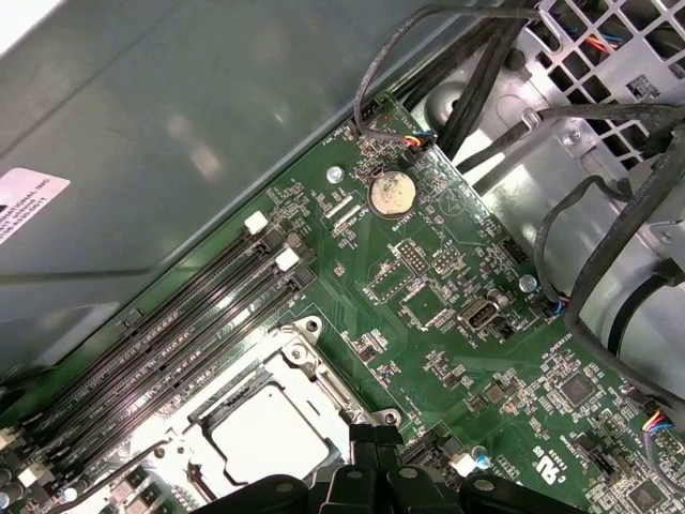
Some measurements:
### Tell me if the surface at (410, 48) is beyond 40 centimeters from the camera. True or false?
False.

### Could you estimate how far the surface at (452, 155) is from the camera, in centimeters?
20.3 centimeters or so.

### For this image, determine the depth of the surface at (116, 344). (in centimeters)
That's 19.7 centimeters.

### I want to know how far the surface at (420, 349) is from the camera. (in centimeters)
It's 19.4 centimeters away.

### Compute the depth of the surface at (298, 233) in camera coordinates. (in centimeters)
I'd say 19.4 centimeters.

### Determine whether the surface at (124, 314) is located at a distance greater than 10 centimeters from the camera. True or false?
True.

